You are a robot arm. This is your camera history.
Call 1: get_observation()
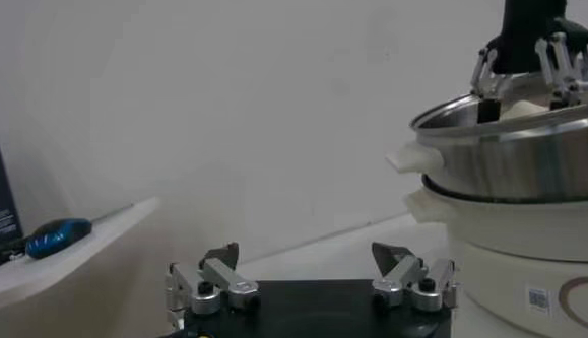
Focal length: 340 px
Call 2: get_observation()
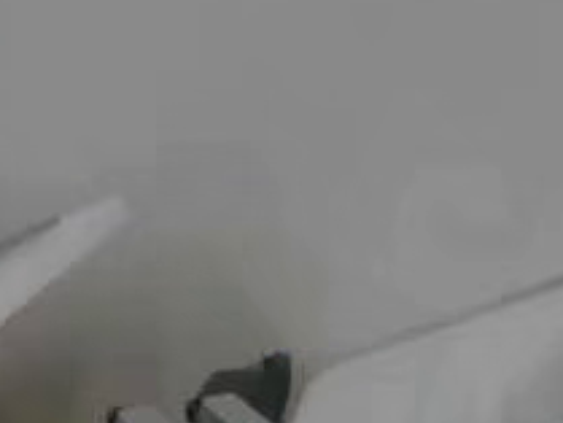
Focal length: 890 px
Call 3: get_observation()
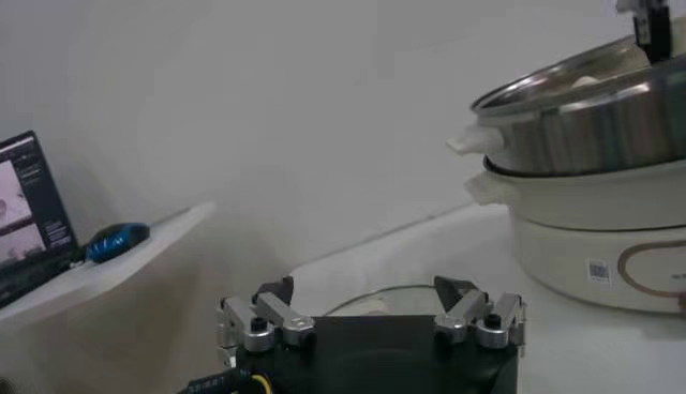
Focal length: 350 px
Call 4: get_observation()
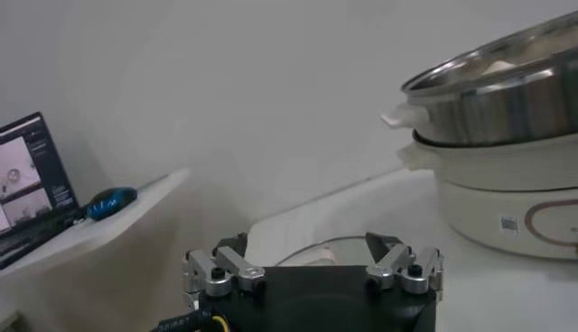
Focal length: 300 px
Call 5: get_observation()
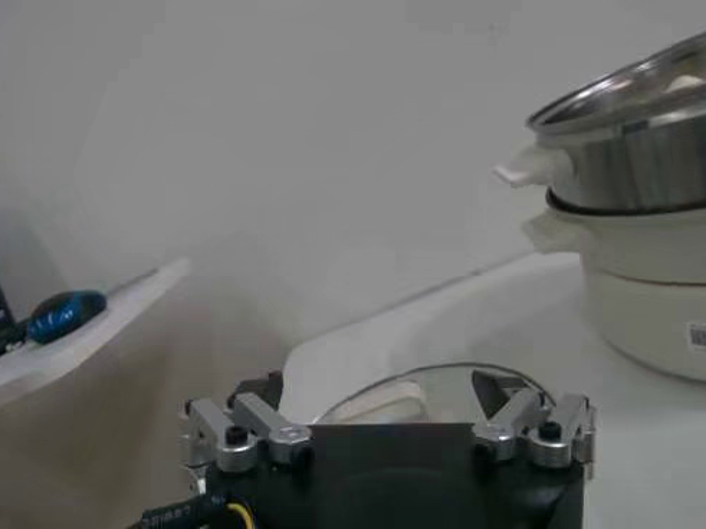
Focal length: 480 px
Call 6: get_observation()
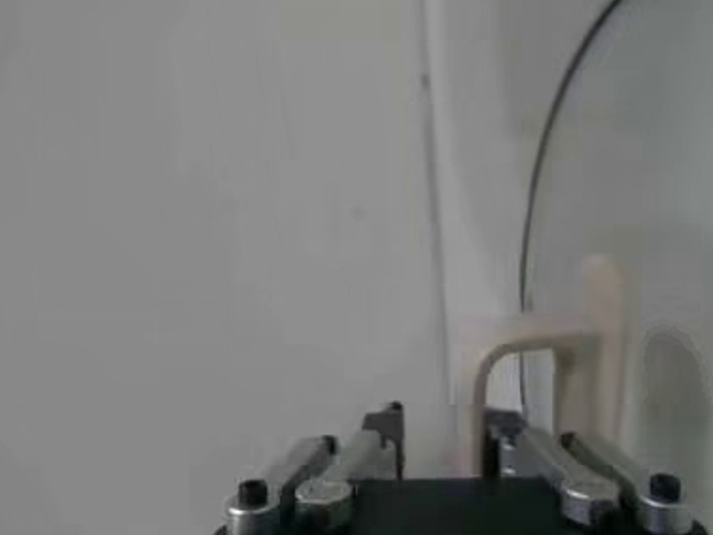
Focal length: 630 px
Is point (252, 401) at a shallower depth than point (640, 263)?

No.

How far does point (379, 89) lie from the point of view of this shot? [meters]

Around 0.524 m.

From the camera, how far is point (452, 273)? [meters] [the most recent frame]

Its depth is about 0.506 m.

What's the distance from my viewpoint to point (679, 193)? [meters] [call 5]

That's 0.293 m.

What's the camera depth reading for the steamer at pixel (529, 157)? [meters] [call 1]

That's 0.269 m.

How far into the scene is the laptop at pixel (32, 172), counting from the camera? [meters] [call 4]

Close to 0.701 m.

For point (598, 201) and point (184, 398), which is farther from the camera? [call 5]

Point (184, 398) is the more distant one.

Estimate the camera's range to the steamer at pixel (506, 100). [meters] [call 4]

I'd say 0.276 m.

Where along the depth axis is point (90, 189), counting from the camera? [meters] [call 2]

0.784 m.

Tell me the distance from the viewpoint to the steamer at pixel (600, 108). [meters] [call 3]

That's 0.267 m.

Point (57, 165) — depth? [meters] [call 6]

Estimated at 0.504 m.

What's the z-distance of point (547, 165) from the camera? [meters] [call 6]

I'd estimate 0.286 m.

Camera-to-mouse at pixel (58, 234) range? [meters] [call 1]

Approximately 0.434 m.

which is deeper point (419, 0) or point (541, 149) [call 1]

Farther: point (419, 0)

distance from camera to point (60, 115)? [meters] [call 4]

About 0.743 m.

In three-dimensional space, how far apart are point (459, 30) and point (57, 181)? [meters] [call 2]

It comes to 0.362 m.

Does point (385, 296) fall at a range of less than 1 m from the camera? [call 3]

Yes.

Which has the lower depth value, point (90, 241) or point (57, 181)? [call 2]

Point (90, 241) is the nearer one.

